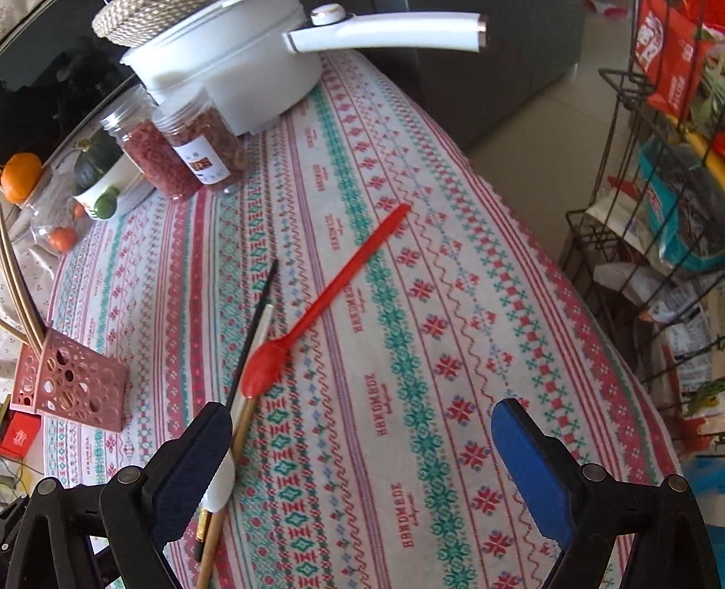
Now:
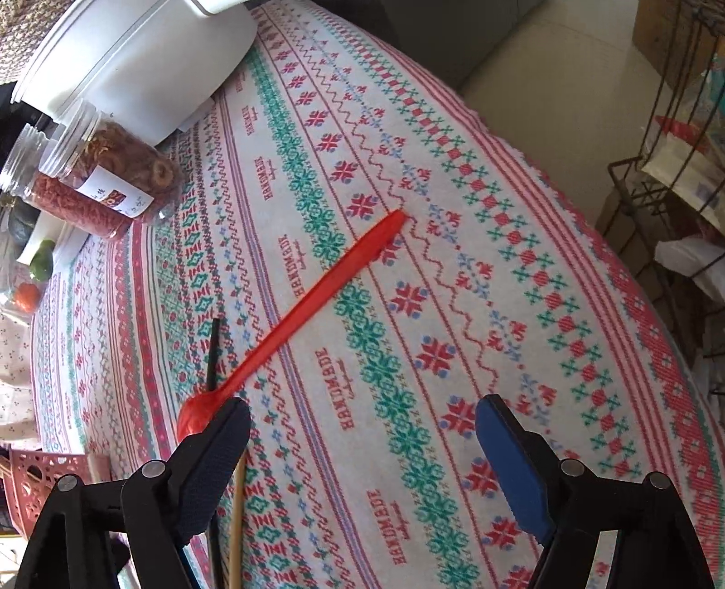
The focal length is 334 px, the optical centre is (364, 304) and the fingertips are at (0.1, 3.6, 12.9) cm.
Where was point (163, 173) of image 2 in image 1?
[241, 159]
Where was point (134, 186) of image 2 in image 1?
[220, 160]
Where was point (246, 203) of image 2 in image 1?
[303, 191]
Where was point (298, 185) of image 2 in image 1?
[344, 186]
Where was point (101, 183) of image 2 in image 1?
[199, 148]
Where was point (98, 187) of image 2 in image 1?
[195, 151]
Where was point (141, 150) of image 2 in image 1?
[229, 137]
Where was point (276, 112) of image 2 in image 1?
[332, 136]
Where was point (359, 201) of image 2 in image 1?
[384, 200]
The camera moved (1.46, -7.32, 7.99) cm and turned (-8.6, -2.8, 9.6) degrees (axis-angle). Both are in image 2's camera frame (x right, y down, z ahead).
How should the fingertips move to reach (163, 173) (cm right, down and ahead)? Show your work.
In image 1: (241, 159)
Lens distortion: too large to triangulate
Estimated depth ≈ 21.0 cm
Right of the camera ≈ -15.6 cm
Down from the camera ≈ -10.1 cm
Offset = (right, down, depth) - fingertips = (-15.6, -10.1, 21.0) - (0.1, 3.6, 12.9) = (-15.7, -13.7, 8.1) cm
Is that point where the fingertips would close? no
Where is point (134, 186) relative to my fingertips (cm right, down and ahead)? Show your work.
In image 1: (220, 160)
Lens distortion: too large to triangulate
Estimated depth ≈ 18.9 cm
Right of the camera ≈ -16.7 cm
Down from the camera ≈ -8.6 cm
Offset = (right, down, depth) - fingertips = (-16.7, -8.6, 18.9) - (0.1, 3.6, 12.9) = (-16.8, -12.2, 6.0) cm
Is that point where the fingertips would close? no
